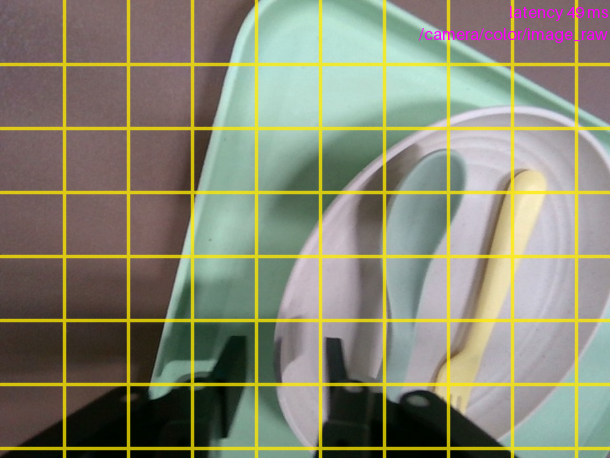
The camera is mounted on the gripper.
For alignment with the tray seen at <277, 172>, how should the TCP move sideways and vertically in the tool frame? Lining up the fingers on the tray seen at <277, 172> means moving them 0.2 cm to the left and 8.8 cm up.
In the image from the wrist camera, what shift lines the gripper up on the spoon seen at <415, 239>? The sideways and vertical offset from the gripper's axis to the spoon seen at <415, 239> is 5.4 cm to the right and 6.0 cm up.
